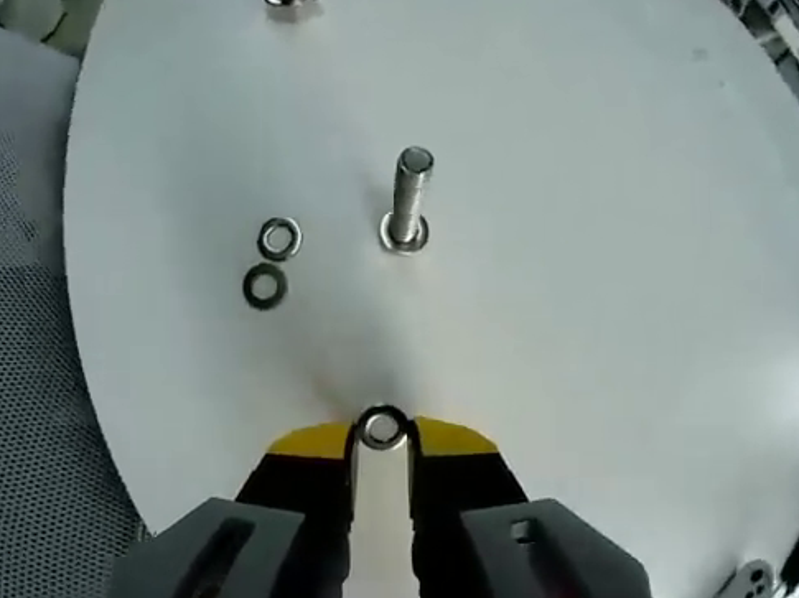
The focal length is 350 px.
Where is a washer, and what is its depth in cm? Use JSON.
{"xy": [277, 254], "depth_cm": 14.5}
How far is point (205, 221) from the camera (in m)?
0.15
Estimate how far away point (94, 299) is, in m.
0.14
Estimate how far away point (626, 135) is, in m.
0.16
